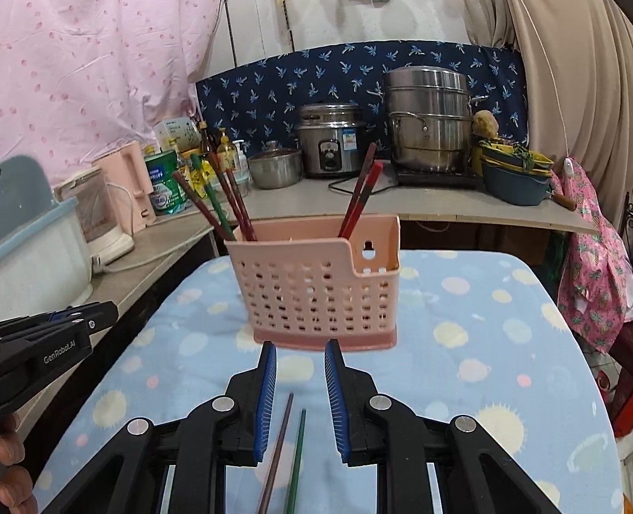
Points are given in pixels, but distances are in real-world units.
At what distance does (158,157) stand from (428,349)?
86.1cm

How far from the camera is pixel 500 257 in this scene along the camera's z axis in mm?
467

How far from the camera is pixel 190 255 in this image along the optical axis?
0.631 meters

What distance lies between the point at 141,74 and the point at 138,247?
76.1cm

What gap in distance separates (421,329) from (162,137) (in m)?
1.153

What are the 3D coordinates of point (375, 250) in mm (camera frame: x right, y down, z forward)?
(69, -9, 328)

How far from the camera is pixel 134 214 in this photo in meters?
0.645

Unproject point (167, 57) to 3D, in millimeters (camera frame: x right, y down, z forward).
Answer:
(-574, -828, 803)

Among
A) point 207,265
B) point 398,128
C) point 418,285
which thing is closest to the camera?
point 418,285

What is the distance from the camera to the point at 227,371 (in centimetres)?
31.3

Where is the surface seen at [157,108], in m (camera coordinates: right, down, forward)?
(-0.633, -0.625, 0.902)

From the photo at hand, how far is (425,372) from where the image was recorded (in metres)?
0.279

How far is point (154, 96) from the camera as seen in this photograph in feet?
2.801

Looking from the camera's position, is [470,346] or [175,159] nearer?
[470,346]

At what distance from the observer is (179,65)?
2.864 ft

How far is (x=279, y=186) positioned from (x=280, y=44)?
29.71 inches

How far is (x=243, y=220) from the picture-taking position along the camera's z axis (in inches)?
13.19

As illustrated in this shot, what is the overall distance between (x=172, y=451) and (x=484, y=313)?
1.318 ft

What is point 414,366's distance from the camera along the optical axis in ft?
0.948

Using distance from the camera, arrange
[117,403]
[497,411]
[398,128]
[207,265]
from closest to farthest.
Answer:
[497,411] → [117,403] → [207,265] → [398,128]

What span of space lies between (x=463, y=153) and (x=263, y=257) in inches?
29.52

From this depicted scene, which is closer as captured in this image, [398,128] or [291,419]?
[291,419]

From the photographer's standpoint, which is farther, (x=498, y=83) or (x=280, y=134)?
(x=280, y=134)
